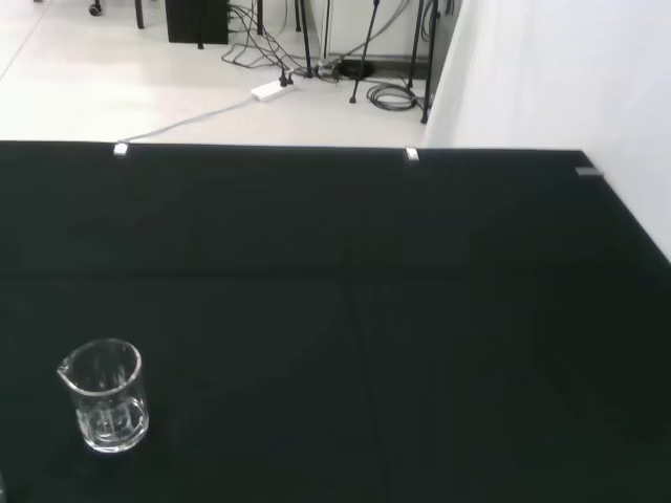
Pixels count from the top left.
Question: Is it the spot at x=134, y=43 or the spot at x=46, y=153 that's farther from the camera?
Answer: The spot at x=134, y=43, it's more distant.

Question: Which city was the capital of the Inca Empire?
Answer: Cusco

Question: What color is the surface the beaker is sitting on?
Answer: Black

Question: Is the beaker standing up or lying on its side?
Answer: The beaker is standing upright.

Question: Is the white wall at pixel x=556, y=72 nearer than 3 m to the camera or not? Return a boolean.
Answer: True

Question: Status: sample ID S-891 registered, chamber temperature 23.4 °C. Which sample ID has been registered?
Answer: The registered sample ID is S-891.

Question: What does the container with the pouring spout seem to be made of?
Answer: It seems to be made of clear glass.

